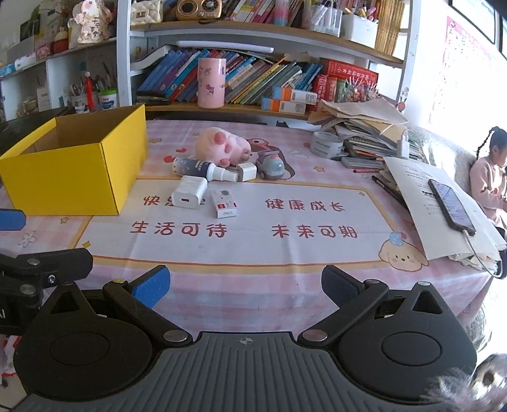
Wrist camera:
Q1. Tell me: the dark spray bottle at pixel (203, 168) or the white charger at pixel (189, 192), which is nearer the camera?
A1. the white charger

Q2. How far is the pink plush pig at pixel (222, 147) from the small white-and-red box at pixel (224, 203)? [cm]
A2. 12.2 centimeters

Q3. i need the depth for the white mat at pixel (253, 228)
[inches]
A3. 12.7 inches

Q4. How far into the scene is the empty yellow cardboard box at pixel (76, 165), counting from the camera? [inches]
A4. 10.0 inches

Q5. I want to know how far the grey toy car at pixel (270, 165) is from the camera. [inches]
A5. 16.3 inches

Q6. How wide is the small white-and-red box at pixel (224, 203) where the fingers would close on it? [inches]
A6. 1.1 inches

